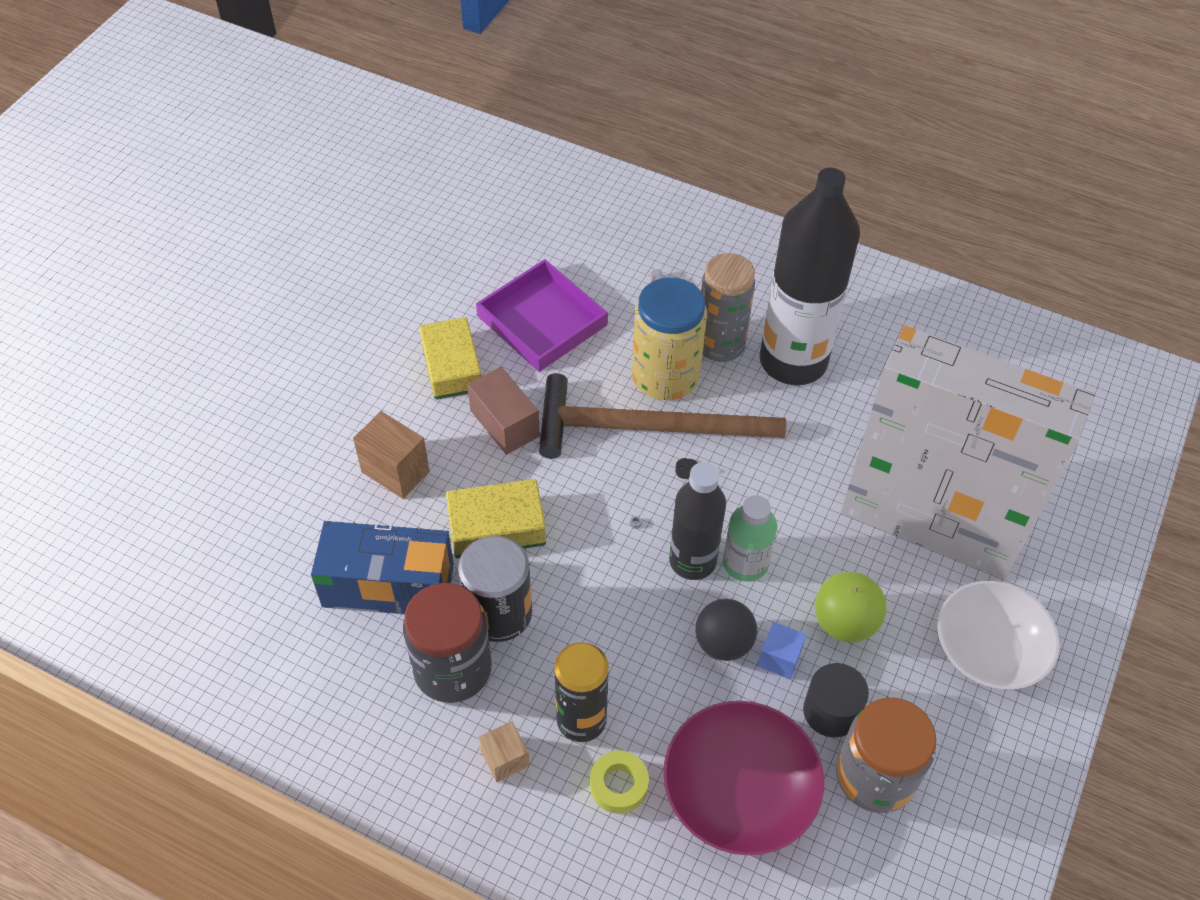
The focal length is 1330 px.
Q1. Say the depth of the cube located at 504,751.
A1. 4.4 feet.

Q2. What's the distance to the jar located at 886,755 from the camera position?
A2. 4.2 feet.

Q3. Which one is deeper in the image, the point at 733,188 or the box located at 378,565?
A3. The point at 733,188.

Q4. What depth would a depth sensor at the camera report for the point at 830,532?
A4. 5.0 feet.

